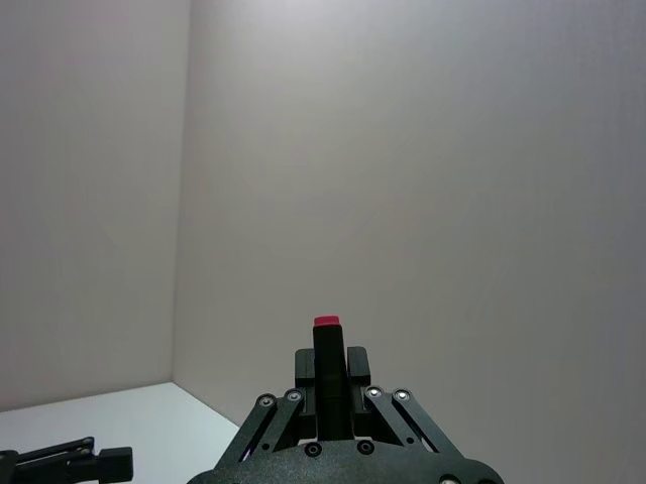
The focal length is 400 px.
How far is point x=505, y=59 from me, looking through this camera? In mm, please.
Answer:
361
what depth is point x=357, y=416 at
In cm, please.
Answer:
13.5
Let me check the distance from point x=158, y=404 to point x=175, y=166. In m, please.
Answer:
0.479
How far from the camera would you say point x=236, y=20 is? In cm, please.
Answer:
71.2
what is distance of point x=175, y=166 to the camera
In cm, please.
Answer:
84.4
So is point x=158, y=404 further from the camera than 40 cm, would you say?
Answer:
Yes
